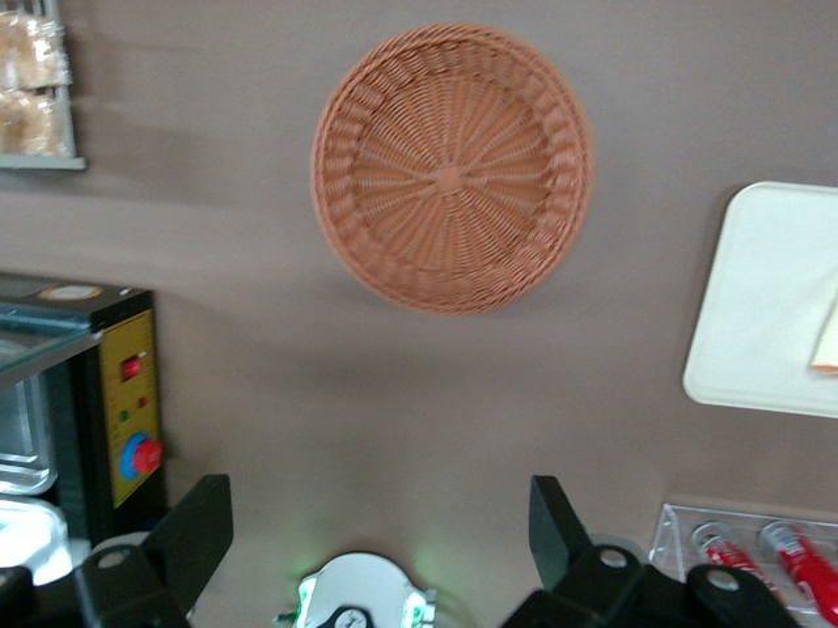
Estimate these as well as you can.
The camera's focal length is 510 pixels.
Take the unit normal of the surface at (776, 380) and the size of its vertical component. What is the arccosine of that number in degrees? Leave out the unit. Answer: 0
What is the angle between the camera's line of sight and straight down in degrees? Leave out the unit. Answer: 17
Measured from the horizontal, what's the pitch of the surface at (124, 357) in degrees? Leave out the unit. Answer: 88
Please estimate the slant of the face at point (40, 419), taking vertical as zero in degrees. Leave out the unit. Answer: 73
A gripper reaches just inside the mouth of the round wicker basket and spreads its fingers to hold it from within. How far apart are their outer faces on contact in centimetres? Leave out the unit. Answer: 27.6
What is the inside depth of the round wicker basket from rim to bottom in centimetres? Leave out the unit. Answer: 4.6
